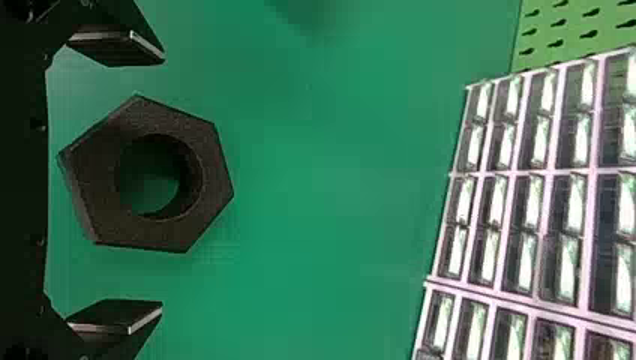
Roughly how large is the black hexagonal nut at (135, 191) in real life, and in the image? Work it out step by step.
Physical span ≈ 9.2 cm
Endpoints: (84, 230), (216, 131)
Apparent span = √((216 - 84)² + (230 - 131)²) = 165 px
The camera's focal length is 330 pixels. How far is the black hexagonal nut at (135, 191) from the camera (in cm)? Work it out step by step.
Depth = focal length · physical span / apparent span = 330 · 9.2 / 165 = 18.4 cm
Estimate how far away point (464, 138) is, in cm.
49.7
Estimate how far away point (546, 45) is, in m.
0.626
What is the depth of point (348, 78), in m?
0.361
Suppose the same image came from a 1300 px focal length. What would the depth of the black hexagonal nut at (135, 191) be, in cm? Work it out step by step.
Depth = focal length · physical span / apparent span = 1300 · 9.2 / 165 = 72.5 cm
